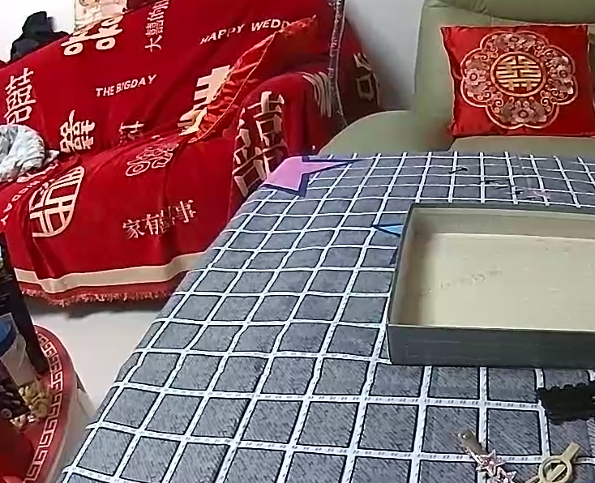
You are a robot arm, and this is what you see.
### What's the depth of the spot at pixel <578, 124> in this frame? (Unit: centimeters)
Around 113.3 cm.

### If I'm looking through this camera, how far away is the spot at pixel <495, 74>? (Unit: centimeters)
I'd estimate 122.1 cm.

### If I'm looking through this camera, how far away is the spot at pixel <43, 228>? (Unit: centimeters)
151.5 cm or so.

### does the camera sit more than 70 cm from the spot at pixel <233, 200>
yep

